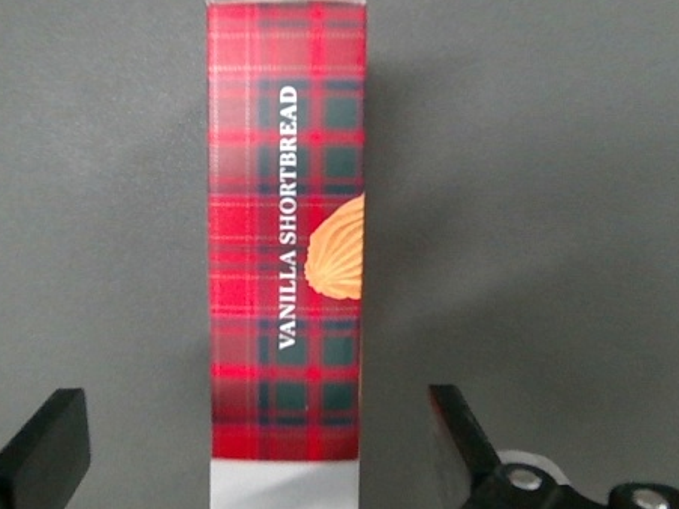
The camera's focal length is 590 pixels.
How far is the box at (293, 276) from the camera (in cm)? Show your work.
Real span ≈ 3.9 cm
Endpoints: (210, 276), (360, 276)
Span in the image = 360 - 210 = 150 px
Depth = focal length × real span / span in the image = 590 × 3.9 / 150 = 15.3 cm
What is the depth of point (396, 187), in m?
0.251
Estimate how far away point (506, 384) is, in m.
0.258
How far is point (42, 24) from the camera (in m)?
0.247
